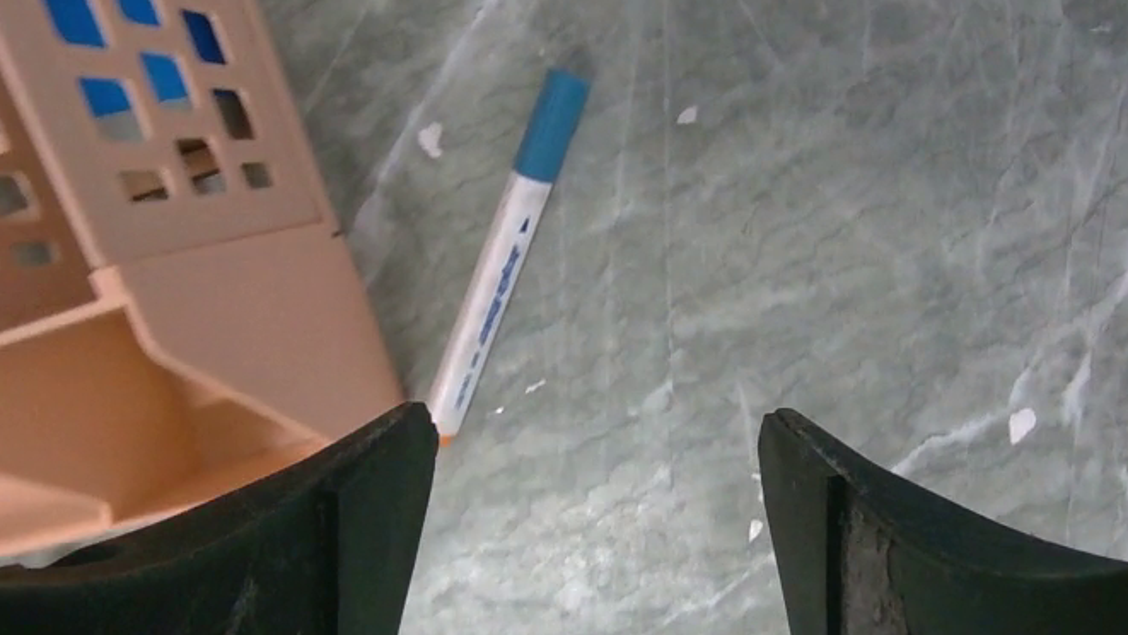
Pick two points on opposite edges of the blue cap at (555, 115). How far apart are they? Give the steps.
Physical size ~ 3.0 cm
Endpoints: (532, 178), (571, 74)
Size in pixels = sqrt((571 - 532)**2 + (178 - 74)**2) = 111 px
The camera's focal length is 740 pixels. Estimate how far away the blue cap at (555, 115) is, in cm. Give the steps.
Distance from the camera = focal length * physical size / size in pixels = 740 * 3.0 / 111 = 20.0 cm
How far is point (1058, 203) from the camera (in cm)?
20.2
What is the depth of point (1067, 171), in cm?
19.9
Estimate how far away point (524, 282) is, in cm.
22.9
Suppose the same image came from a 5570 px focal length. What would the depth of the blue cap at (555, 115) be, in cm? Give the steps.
Distance from the camera = focal length * physical size / size in pixels = 5570 * 3.0 / 111 = 150.5 cm
